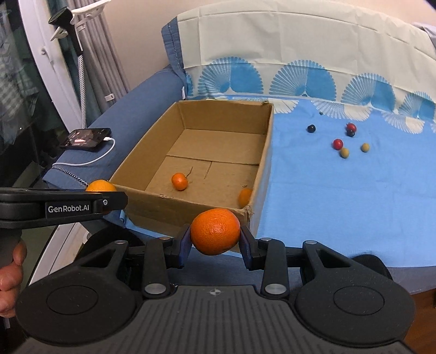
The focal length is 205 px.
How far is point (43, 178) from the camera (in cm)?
37.0
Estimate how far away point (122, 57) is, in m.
0.955
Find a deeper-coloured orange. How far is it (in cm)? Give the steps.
Pixel: (214, 232)
Edges: (205, 211), (225, 252)
Apparent size = √((225 − 205)² + (252 − 211)²) = 46 px
Real size ≈ 3.0 cm
Depth = focal length × real size ÷ apparent size = 205 × 3.0 ÷ 46 = 13.4 cm
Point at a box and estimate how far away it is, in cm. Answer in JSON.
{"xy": [190, 210], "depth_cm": 31.9}
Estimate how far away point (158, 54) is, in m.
0.918
